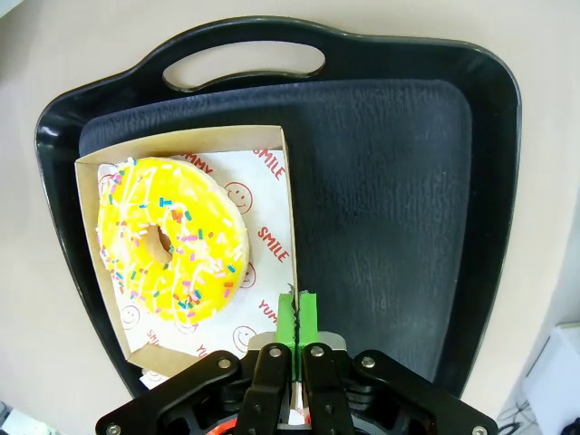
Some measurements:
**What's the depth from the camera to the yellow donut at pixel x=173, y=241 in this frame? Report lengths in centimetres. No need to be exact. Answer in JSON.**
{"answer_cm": 16}

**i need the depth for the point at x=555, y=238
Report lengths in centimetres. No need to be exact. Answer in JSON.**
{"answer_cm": 18}

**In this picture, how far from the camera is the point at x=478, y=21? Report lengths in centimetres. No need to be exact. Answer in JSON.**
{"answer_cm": 14}

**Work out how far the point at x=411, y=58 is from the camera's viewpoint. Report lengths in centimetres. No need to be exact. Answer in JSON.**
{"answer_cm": 14}

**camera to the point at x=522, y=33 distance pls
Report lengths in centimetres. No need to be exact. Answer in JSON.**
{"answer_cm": 14}

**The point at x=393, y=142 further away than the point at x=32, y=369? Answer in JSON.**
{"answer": false}

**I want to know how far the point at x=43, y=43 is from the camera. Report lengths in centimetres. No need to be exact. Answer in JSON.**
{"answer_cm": 16}

